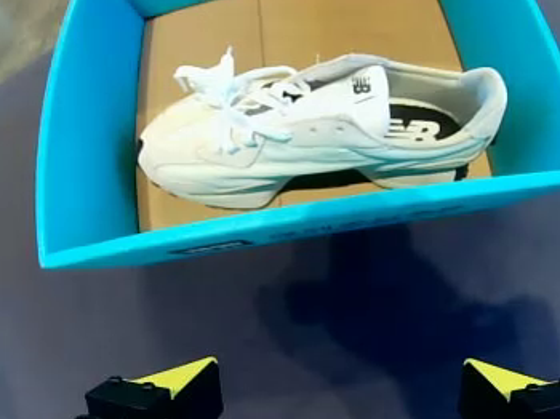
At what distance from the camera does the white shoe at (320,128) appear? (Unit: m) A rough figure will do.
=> about 0.20 m
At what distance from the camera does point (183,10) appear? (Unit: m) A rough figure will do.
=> about 0.35 m
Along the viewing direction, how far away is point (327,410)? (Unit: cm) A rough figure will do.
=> about 28 cm
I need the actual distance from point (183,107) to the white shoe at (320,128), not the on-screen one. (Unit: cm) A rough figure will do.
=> about 13 cm
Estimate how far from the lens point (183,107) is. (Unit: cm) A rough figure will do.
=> about 27 cm
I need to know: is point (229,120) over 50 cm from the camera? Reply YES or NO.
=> NO
